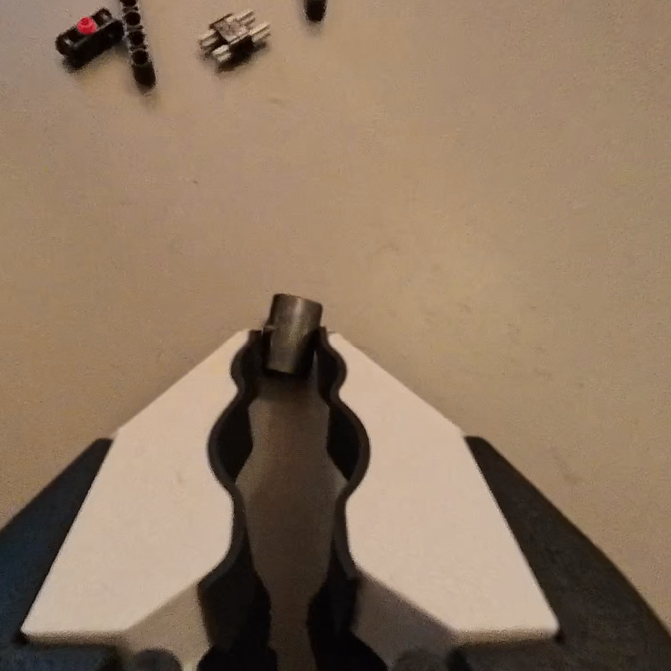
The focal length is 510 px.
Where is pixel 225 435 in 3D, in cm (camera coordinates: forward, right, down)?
(9.5, -2.1, 2.0)

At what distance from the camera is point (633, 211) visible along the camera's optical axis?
19.5 cm

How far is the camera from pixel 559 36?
0.717 ft

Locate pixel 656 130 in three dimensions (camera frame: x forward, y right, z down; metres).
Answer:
(0.209, 0.117, -0.073)

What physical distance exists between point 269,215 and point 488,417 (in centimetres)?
9.6

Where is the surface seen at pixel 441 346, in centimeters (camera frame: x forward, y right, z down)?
(16.8, 3.3, 0.5)

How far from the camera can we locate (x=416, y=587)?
66 mm

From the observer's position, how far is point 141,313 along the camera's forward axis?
0.16 m

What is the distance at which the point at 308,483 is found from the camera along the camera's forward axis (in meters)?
0.15

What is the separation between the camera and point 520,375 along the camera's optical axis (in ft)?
0.55

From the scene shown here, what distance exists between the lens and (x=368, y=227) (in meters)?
0.18

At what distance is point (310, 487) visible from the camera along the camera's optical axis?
14.6 cm

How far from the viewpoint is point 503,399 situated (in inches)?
6.48
